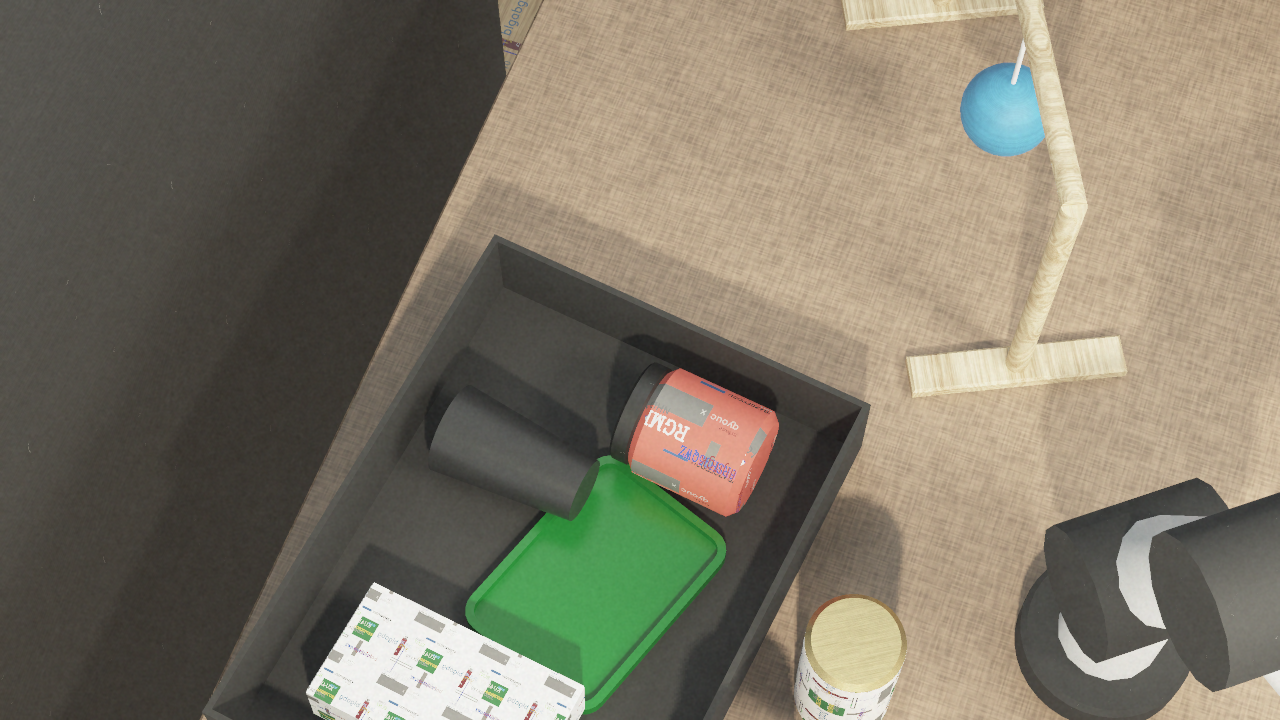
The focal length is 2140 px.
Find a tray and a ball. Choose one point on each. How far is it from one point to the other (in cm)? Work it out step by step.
Tray: at (599, 582), depth ≈ 151.3 cm
Ball: at (1002, 111), depth ≈ 149.6 cm
Difference in the image plane ≈ 43.5 cm
Depth difference = 151.3 - 149.6 = 1.7 cm
Total distance = √(difference in the image plane² + depth difference²) = √(43.5² + 1.7²) = 43.5 cm
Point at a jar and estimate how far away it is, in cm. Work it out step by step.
Location: (694, 438)
Opposite edges: (623, 405), (762, 469)
Span in the image = √((762 - 623)² + (469 - 405)²) = 153 px
Actual span ≈ 10.7 cm
Distance from the camera = focal length · actual span / span in the image = 2140 · 10.7 / 153 = 149.7 cm
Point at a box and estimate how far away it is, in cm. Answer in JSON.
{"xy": [432, 671], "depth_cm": 143.3}
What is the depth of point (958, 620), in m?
1.506
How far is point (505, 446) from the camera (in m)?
1.494
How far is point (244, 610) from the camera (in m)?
2.291
